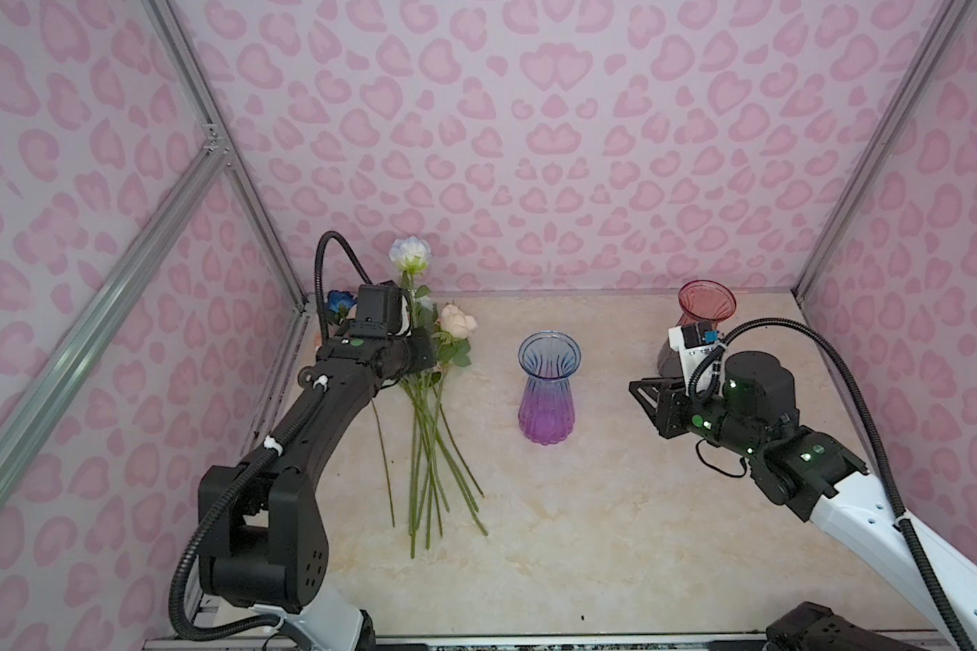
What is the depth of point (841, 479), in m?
0.519
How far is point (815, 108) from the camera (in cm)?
93.6
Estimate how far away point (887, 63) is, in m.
0.875
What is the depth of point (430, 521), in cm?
89.3
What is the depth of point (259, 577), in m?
0.459
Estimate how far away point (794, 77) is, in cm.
89.9
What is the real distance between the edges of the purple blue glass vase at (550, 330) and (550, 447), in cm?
23.9
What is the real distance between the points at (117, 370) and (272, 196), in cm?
46.7
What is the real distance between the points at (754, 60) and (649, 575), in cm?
86.1
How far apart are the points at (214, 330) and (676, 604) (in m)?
0.916
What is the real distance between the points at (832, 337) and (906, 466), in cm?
31.2
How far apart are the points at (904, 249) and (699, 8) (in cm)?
55.8
